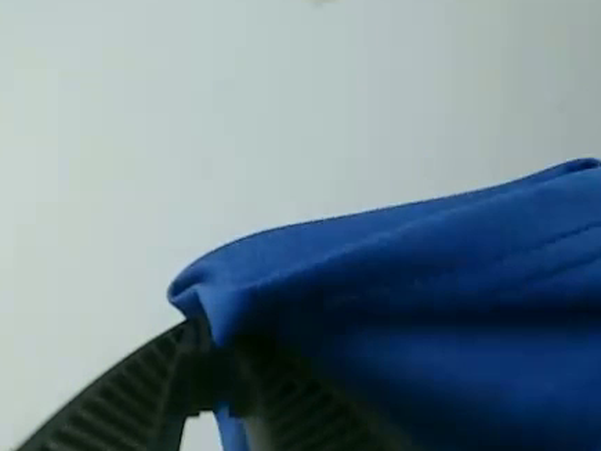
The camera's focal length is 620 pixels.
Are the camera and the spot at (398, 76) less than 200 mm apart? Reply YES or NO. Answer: NO
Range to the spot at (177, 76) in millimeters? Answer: The camera is separated from the spot at (177, 76) by 515 mm.
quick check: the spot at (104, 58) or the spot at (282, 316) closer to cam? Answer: Between the spot at (104, 58) and the spot at (282, 316), the one more in the foreground is the spot at (282, 316).
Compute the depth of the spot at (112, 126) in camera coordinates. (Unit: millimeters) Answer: The distance from the camera to the spot at (112, 126) is 512 mm.
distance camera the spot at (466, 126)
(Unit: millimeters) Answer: The camera depth at the spot at (466, 126) is 575 mm.
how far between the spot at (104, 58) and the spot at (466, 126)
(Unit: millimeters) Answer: A string stretched from the spot at (104, 58) to the spot at (466, 126) would measure 320 mm.
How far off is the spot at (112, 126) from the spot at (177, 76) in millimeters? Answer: The spot at (177, 76) and the spot at (112, 126) are 68 mm apart.
